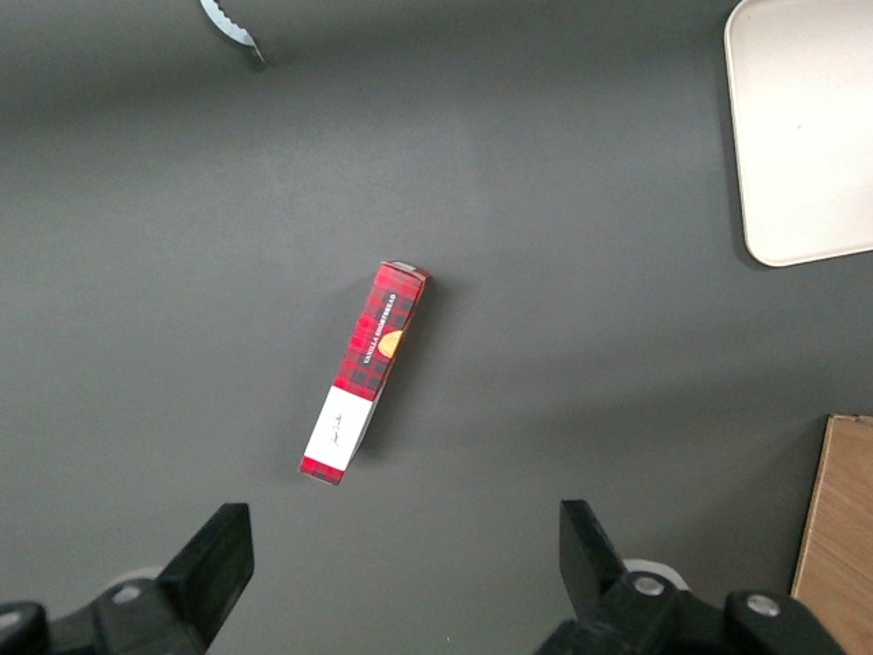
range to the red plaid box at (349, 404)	19.2in.
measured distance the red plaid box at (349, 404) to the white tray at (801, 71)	21.6in.
